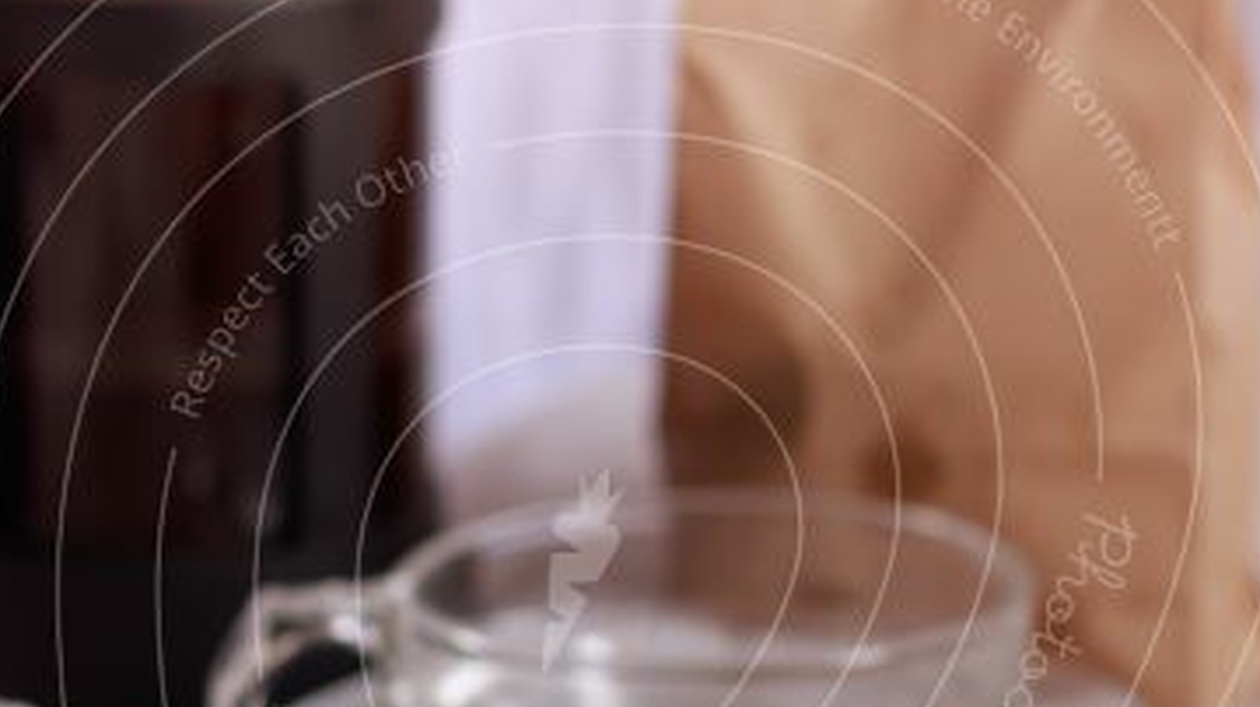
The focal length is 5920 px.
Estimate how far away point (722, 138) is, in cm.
108.8
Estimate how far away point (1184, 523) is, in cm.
107.3
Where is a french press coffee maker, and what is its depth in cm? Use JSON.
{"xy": [141, 183], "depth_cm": 102.8}
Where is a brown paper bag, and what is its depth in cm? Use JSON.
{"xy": [988, 239], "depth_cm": 108.4}
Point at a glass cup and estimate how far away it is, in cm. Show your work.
Pixel: (652, 670)
Edge pixels: (211, 684), (1016, 663)
Size in the image = sqrt((1016 - 211)**2 + (684 - 663)**2) = 805 px
True size ~ 13.9 cm
Distance from the camera = focal length * true size / size in the image = 5920 * 13.9 / 805 = 102.2 cm
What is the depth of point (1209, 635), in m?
1.073
